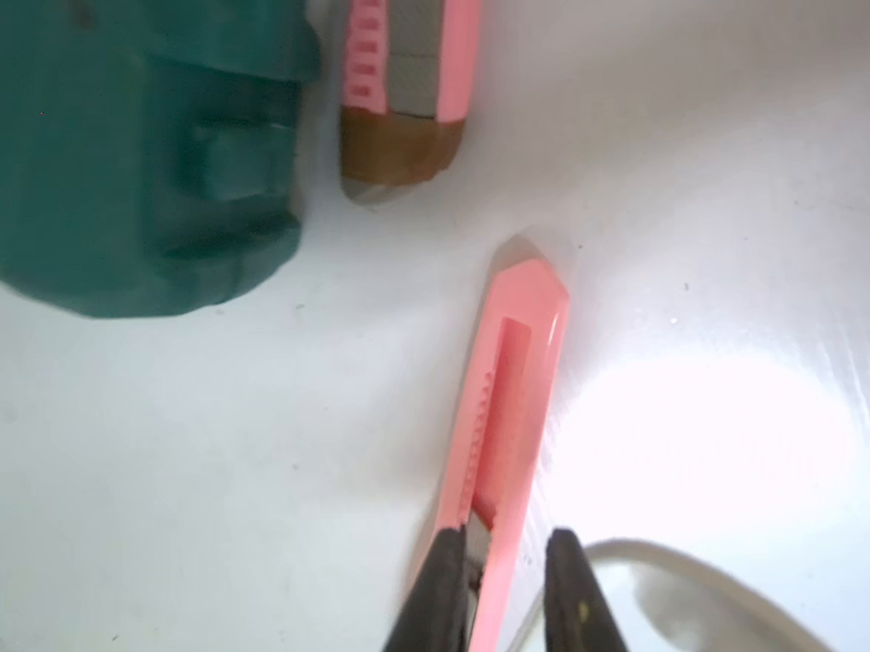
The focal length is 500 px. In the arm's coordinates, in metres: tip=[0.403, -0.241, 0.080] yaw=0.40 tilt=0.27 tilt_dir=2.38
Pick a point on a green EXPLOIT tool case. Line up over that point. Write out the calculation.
Green EXPLOIT tool case: at (58, 41)
Going straight down, the gripper lands at: (526, 408)
Error right in the image ≈ -0.086 m
Error up in the image ≈ 0.090 m
Image right, in the arm's axes = (cos(yaw), sin(yaw)) = (cos(0.40), sin(0.40)) = (0.921, 0.389)
Image up, in the arm's axes = (-sin(yaw), cos(yaw)) = (-0.389, 0.921)
Move = error right × image right + error up × image up = -0.086 × (0.921, 0.389) + 0.090 × (-0.389, 0.921) = (-0.114, 0.049) m
Goal = tip + move = (0.403, -0.241) + (-0.114, 0.049) = (0.289, -0.192) m
Length of the move = √((-0.114)² + 0.049²) = 0.124 m
Lined up already (within 0.02 m)? 0.124 ≥ 0.02, so no
